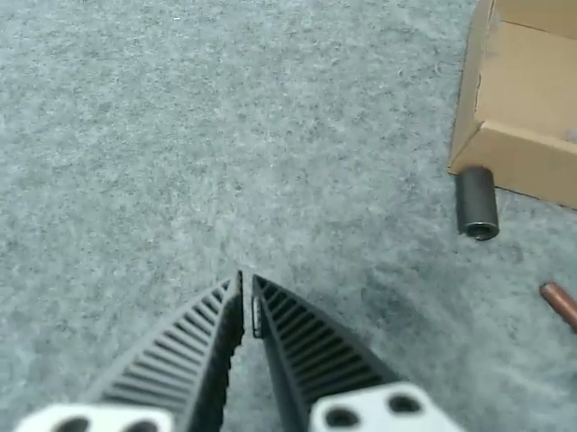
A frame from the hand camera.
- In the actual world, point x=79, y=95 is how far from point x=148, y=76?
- 1.6 inches
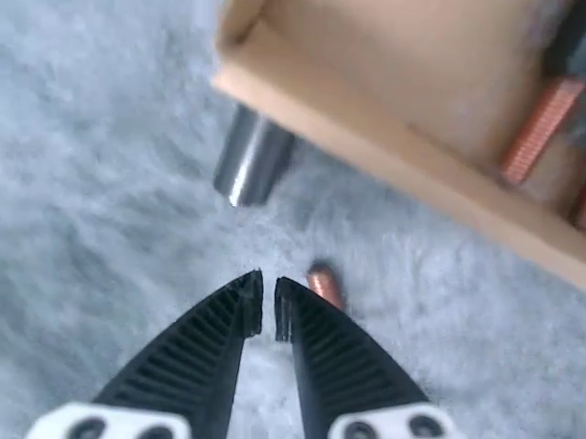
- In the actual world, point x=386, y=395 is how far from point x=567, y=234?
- 2.9 inches
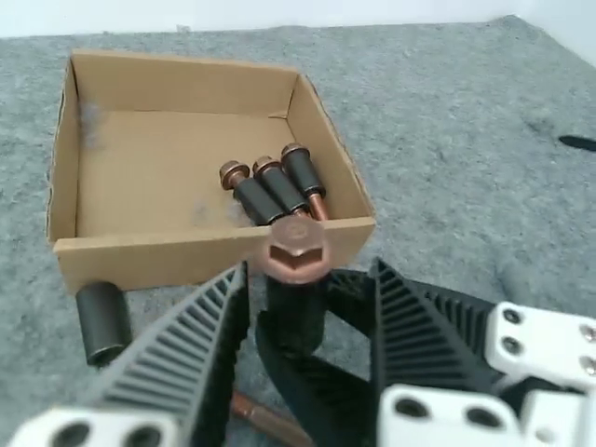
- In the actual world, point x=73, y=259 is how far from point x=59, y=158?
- 2.5 inches
